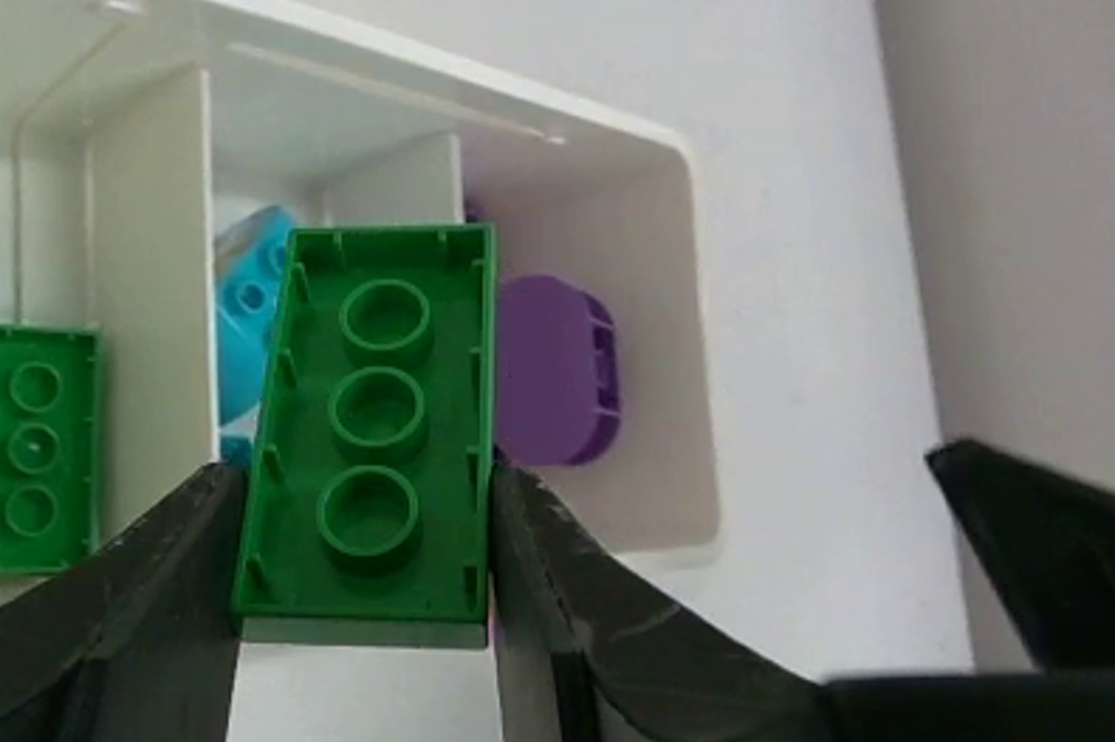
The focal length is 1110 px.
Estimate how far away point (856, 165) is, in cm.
67.5
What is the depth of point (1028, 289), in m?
0.70
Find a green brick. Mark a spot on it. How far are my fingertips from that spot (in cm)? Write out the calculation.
Where the fingertips would meet: pixel (383, 489), depth ≈ 14.9 cm
Green brick: pixel (368, 509), depth ≈ 14.1 cm
Ahead = object depth - fingertip depth = 14.1 - 14.9 = -0.8 cm
Right of the fingertips ≈ -0.2 cm
Down from the fingertips ≈ 0.2 cm
Total distance = √(ahead² + right² + down²) = √((-0.8)² + (-0.2)² + 0.2²) = 0.8 cm
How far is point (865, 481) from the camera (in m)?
0.63
